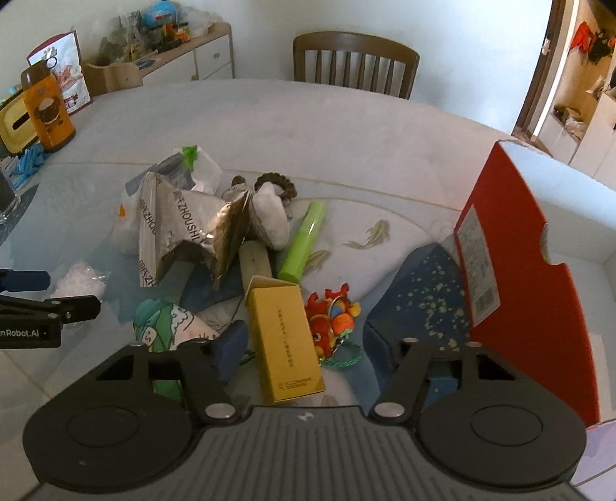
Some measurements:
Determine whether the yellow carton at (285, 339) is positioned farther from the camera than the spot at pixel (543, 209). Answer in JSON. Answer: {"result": false}
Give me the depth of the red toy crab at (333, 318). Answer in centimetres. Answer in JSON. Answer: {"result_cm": 19.1}
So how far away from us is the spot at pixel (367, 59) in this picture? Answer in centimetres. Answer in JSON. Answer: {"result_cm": 86.8}
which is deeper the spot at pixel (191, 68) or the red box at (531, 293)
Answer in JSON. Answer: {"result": "spot at pixel (191, 68)"}
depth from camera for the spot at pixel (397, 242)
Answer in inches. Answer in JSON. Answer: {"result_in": 9.9}
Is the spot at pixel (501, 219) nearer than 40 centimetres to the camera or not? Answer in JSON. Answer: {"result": true}
